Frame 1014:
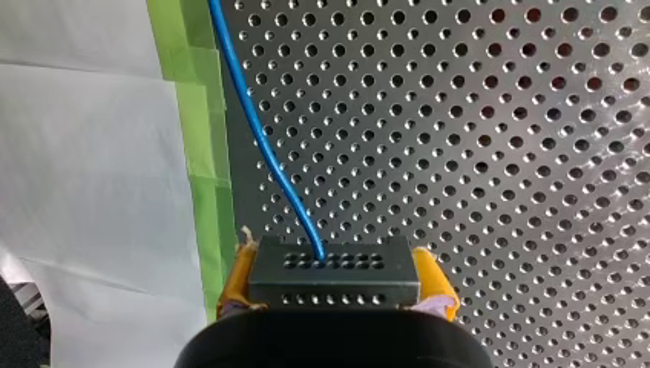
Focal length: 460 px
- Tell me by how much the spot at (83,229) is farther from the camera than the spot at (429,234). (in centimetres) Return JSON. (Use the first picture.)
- {"answer_cm": 13.1}
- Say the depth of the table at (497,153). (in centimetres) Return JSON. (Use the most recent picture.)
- {"answer_cm": 32.3}
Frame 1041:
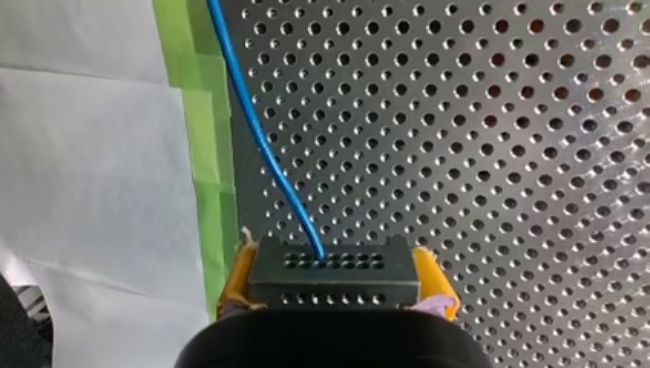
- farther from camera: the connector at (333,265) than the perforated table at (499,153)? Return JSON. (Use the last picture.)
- {"answer": false}
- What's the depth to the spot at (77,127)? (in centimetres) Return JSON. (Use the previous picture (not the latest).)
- {"answer_cm": 42.2}
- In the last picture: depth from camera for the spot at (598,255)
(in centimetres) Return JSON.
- {"answer_cm": 33.3}
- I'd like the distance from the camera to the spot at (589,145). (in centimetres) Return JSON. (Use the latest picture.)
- {"answer_cm": 30.1}
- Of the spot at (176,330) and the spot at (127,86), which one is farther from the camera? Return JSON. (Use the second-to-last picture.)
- {"answer": "spot at (176,330)"}
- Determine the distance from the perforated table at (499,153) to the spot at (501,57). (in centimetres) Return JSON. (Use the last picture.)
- {"answer_cm": 6.5}
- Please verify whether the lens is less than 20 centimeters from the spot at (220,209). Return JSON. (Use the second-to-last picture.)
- {"answer": false}
